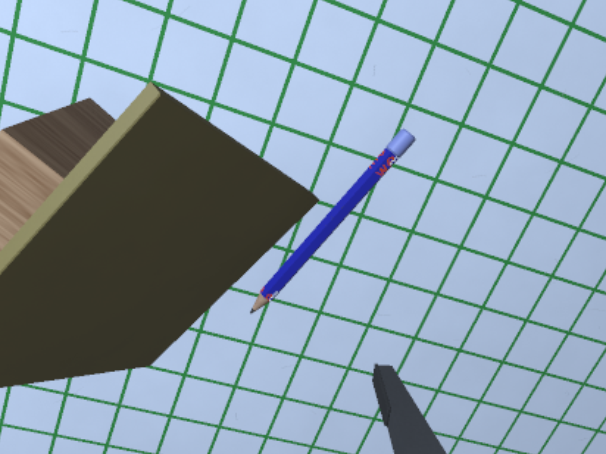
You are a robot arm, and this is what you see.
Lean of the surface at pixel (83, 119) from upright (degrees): 0
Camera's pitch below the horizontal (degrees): 68
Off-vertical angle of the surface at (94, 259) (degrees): 42
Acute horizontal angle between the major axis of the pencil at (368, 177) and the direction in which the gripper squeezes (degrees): 52
